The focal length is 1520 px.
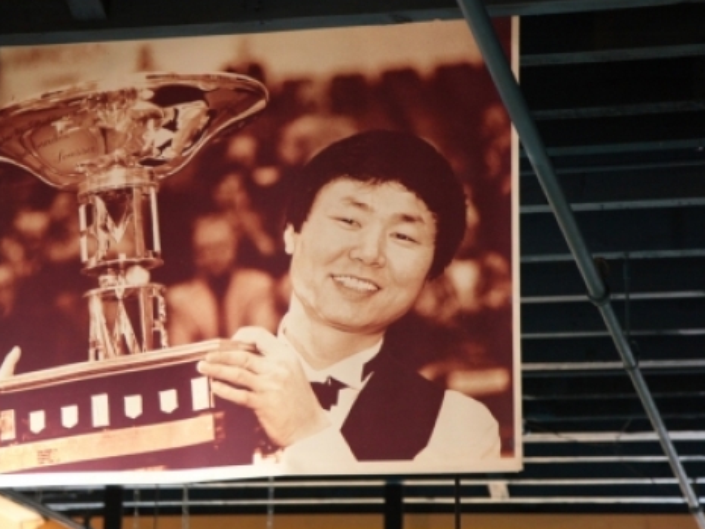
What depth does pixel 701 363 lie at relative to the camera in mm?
9212

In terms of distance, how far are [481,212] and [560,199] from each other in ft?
0.91

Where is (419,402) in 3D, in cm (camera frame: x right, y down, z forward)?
(19, 40, 441)

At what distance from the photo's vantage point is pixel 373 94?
4.65 meters

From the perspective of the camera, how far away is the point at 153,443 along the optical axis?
4.46 metres

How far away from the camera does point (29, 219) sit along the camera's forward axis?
4.72m

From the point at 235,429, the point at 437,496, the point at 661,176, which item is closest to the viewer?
the point at 235,429

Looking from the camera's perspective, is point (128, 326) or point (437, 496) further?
point (437, 496)

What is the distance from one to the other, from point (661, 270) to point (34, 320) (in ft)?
13.6

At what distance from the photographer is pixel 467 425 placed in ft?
14.2

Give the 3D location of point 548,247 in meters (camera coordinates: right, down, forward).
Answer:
(0.91, -0.08, 7.14)

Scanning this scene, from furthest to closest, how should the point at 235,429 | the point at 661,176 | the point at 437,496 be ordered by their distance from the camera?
the point at 437,496, the point at 661,176, the point at 235,429

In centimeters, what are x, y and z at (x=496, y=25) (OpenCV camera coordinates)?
(43, -72, 459)

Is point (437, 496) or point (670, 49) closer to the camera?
point (670, 49)

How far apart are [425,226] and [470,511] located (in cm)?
1074

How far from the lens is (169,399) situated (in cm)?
450

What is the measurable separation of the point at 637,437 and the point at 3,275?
743cm

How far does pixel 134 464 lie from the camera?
444 centimetres

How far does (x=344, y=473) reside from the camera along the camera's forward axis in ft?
14.3

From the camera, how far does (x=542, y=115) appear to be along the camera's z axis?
5602mm

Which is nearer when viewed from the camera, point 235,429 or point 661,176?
point 235,429

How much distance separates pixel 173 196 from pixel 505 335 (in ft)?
3.67

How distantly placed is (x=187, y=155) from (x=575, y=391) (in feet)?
18.8
